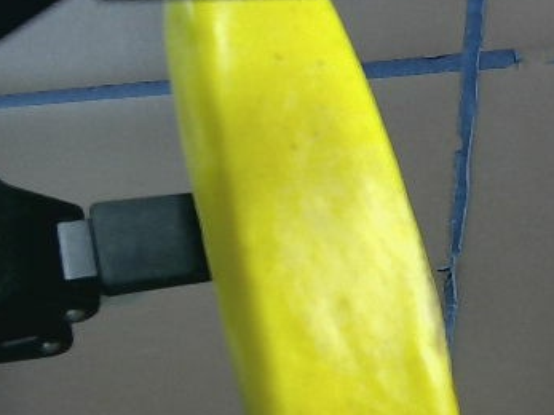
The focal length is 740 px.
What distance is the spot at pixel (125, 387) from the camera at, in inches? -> 17.7 inches
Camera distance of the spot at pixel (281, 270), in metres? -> 0.118 metres
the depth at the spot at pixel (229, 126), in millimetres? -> 124 millimetres
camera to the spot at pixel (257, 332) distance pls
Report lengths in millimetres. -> 117 millimetres
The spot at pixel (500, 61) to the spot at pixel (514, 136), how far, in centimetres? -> 4.2 centimetres
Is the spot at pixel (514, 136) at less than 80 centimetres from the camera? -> Yes
